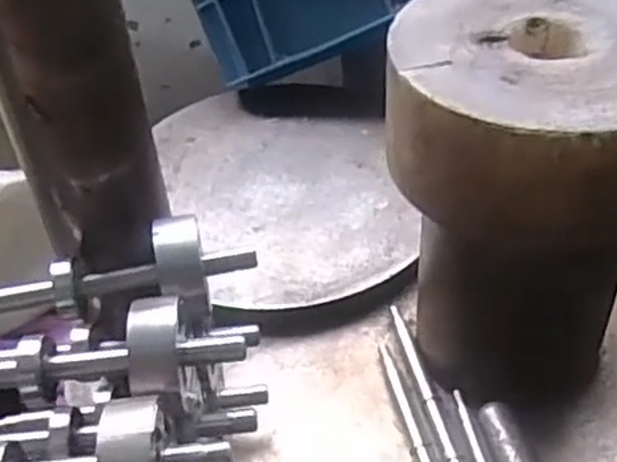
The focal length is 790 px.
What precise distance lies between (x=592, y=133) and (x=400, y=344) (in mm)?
228

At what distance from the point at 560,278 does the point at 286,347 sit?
191 millimetres

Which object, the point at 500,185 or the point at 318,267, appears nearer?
the point at 500,185

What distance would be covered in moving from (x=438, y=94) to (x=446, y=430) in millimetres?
210

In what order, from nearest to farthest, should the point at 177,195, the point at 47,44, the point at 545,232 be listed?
the point at 47,44 → the point at 545,232 → the point at 177,195

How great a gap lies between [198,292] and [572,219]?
17.5 centimetres

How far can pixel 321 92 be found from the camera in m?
0.69

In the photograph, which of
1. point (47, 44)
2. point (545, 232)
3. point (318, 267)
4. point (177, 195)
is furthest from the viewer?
point (177, 195)

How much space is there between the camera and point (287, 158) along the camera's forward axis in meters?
0.64

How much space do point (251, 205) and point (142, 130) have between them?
0.721ft

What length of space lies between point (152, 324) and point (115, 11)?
13.3 centimetres

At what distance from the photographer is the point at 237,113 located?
0.69m

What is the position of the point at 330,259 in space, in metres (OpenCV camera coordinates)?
(0.015, 0.020, 0.550)

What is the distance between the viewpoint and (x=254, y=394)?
0.46 m

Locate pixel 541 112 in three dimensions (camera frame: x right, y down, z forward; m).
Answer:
(0.096, -0.049, 0.326)

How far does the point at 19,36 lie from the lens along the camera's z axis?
315mm

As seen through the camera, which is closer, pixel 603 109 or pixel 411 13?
pixel 603 109

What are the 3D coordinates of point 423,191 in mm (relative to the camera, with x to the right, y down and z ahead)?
(55, -19, 377)

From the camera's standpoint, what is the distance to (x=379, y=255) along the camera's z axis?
550mm

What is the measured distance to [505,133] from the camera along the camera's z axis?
0.33m

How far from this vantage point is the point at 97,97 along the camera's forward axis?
1.133ft

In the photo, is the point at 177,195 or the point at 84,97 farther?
the point at 177,195

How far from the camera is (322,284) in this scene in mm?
533
